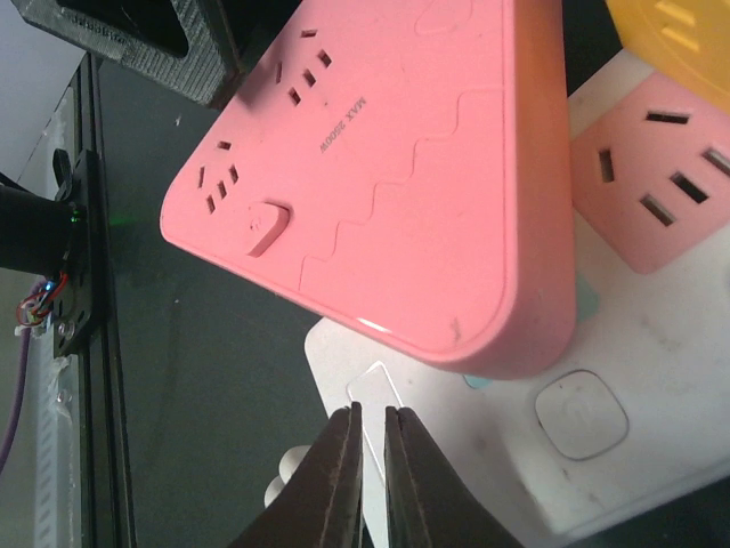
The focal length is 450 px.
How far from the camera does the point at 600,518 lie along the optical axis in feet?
0.260

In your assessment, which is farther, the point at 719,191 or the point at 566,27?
the point at 566,27

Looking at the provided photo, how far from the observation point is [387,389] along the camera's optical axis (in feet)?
0.375

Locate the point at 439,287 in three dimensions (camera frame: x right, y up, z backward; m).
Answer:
(0.013, -0.002, -0.073)

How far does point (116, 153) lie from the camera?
39.0 cm

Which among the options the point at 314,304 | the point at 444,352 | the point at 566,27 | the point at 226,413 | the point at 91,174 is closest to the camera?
the point at 444,352

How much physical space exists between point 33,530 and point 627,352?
398mm

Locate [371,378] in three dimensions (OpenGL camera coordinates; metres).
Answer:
(0.003, -0.027, -0.118)

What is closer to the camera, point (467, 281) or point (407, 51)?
point (467, 281)

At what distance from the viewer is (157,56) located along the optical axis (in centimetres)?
13.0

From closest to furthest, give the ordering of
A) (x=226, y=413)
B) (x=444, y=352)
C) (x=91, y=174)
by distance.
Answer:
(x=444, y=352) < (x=226, y=413) < (x=91, y=174)

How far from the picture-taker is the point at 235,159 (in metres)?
0.132

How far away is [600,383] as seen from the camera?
8.4cm

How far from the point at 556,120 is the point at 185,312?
0.217 metres

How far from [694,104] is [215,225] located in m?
0.116

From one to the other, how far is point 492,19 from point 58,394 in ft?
1.231

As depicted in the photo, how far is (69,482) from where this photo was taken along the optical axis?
0.292m

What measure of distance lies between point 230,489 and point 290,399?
2.02 inches

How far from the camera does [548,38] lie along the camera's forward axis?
9.1 cm

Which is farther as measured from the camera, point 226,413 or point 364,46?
point 226,413

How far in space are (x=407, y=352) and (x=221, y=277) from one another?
177mm

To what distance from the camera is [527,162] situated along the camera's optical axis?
0.073 metres

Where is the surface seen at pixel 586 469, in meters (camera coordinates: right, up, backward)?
(0.042, -0.036, -0.082)
